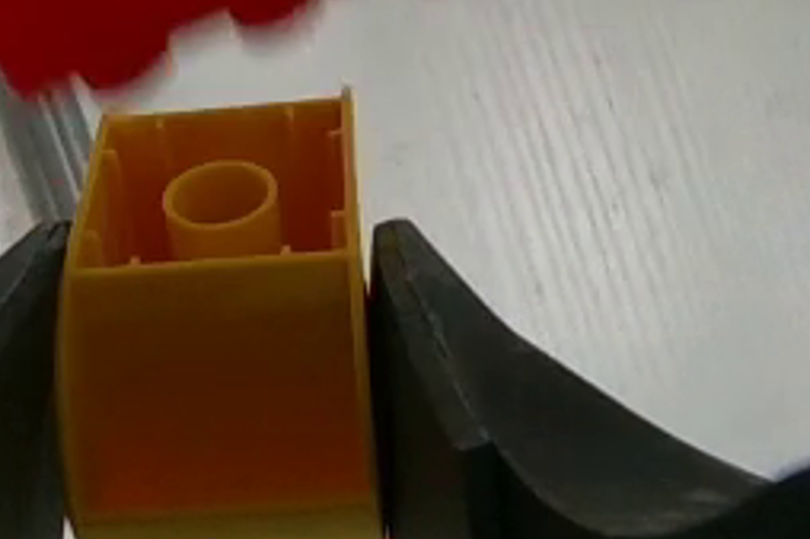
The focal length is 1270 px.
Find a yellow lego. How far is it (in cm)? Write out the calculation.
Pixel: (215, 419)
Opposite edges: (59, 345), (365, 324)
Apparent span = sqrt((365 - 59)^2 + (345 - 324)^2) = 307 px
True span ≈ 2.9 cm
Distance = focal length * true span / apparent span = 1270 * 2.9 / 307 = 12.0 cm
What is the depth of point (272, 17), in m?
0.125
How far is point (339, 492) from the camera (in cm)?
11.7
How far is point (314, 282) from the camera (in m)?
0.120
